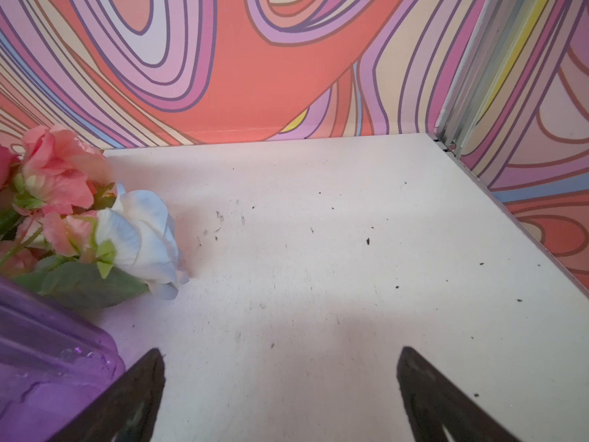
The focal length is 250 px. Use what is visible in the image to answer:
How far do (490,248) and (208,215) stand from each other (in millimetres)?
278

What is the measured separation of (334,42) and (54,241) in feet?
1.225

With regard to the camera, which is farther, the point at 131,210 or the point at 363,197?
the point at 363,197

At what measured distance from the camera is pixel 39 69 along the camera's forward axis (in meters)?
0.321

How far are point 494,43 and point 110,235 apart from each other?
48.2 cm

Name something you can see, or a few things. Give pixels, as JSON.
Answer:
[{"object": "purple vase", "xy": [6, 352]}]

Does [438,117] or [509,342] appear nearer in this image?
[509,342]

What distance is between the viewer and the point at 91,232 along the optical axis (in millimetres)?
171

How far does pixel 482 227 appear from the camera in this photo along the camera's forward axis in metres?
0.260

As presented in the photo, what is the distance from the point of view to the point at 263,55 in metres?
0.340

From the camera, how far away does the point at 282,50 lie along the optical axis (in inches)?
13.36

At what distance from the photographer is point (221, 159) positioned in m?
0.344

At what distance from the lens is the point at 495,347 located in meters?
0.181

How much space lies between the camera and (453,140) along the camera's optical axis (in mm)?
418

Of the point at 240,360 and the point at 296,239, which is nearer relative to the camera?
the point at 240,360

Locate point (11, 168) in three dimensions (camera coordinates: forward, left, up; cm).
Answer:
(17.2, 21.6, 3.8)

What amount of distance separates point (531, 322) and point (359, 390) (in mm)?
140

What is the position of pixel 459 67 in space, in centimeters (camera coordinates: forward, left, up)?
(37.4, -23.5, 20.7)
